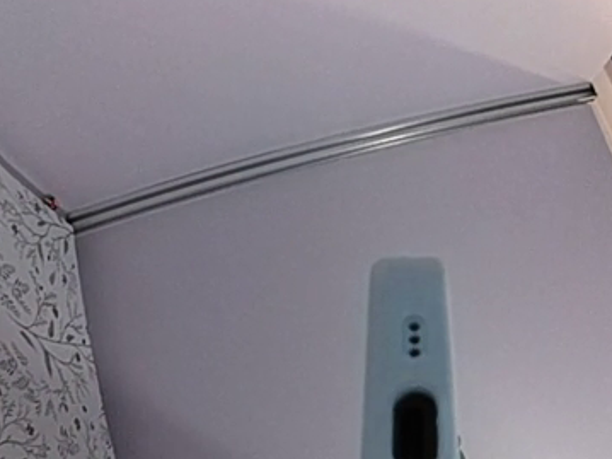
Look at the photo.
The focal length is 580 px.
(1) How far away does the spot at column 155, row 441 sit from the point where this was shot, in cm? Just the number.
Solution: 81.0
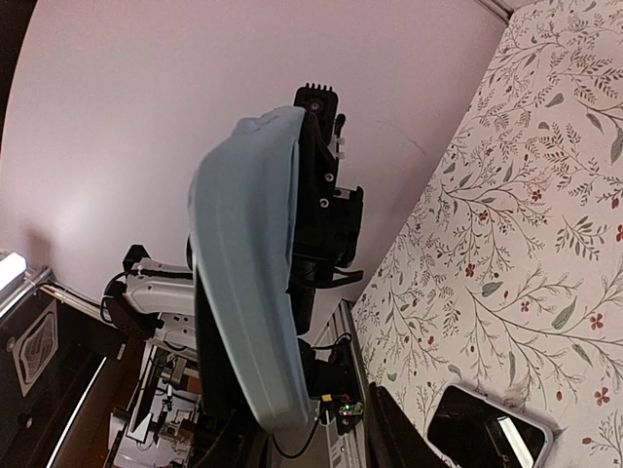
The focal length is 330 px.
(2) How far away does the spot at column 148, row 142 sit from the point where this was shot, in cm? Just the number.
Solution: 58.8
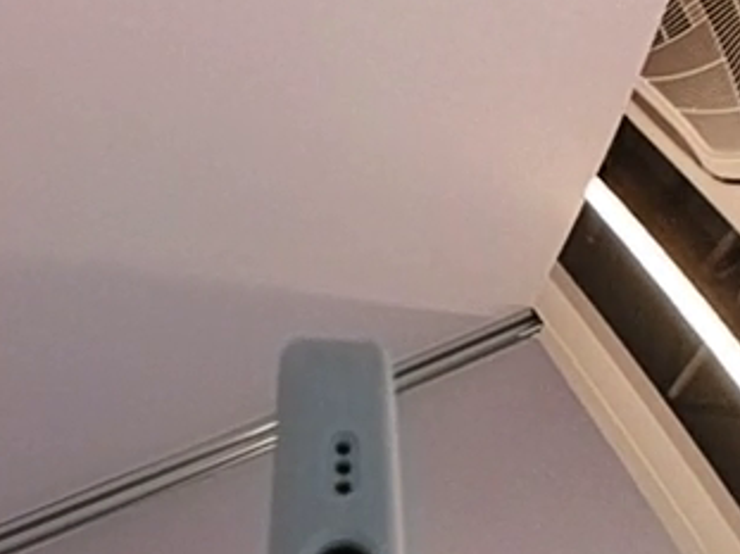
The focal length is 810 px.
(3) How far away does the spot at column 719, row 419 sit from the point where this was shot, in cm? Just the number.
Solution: 276.6
